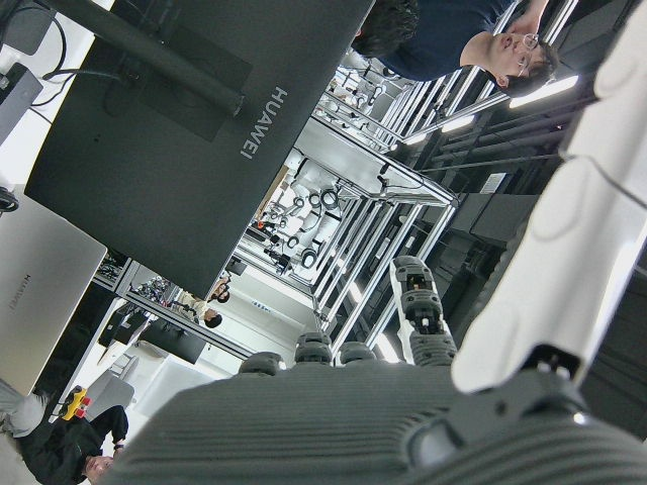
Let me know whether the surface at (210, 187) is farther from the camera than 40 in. No
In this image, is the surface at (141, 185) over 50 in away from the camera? No
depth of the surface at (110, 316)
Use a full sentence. The distance between the lens and the surface at (110, 316) is 85.5 in.
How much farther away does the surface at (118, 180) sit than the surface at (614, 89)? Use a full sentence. The camera's distance to the surface at (118, 180) is greater than its distance to the surface at (614, 89) by 22.8 in.
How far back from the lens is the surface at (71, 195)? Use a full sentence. The surface at (71, 195) is at a depth of 27.3 in.
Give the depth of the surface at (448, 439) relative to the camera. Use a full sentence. The z-distance from the camera to the surface at (448, 439) is 3.7 in.
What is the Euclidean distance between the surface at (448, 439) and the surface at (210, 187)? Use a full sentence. The distance separating the surface at (448, 439) and the surface at (210, 187) is roughly 24.3 in.
